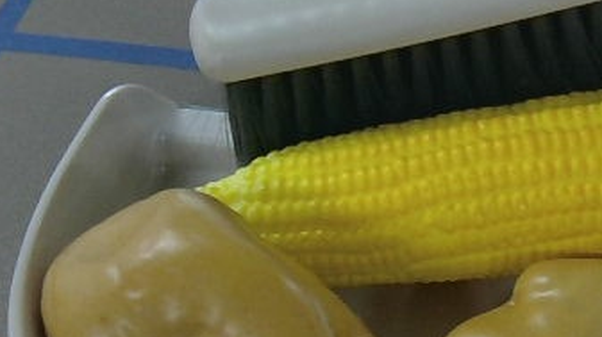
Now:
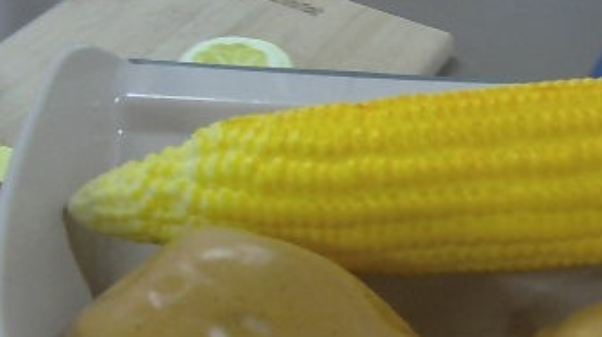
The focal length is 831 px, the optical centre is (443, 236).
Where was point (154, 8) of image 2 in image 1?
out of view
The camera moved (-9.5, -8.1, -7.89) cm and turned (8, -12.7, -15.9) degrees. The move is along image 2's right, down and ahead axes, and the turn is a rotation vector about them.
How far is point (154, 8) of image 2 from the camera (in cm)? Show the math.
In image 1: out of view, so can't triangulate
Estimated depth ~ 54.0 cm
